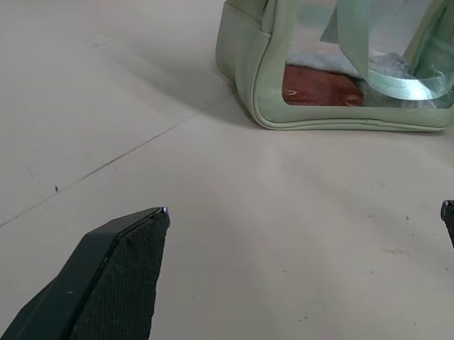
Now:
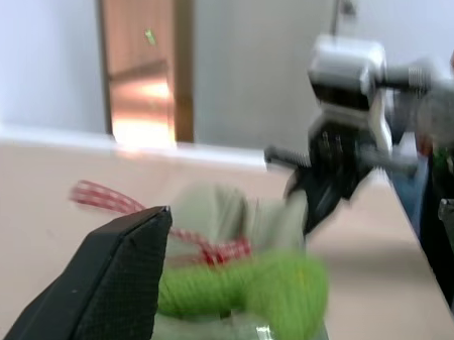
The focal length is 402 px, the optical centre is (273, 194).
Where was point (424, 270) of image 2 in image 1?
out of view
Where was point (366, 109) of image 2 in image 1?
out of view
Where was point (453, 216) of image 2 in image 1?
on the gripper
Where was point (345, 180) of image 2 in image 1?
out of view
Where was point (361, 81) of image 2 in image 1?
out of view
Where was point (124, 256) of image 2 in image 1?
on the gripper
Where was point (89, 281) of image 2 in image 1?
on the gripper
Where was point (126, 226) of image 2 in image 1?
on the gripper
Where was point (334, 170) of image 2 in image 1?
out of view
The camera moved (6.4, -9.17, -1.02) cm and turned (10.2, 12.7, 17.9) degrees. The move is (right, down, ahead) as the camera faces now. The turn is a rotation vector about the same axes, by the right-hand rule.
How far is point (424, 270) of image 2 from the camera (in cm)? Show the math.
Match in image 1: out of view, so can't triangulate
Depth by eye ≈ 46.4 cm
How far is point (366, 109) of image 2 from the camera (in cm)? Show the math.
Match in image 1: out of view, so can't triangulate
Depth by eye ≈ 27.2 cm
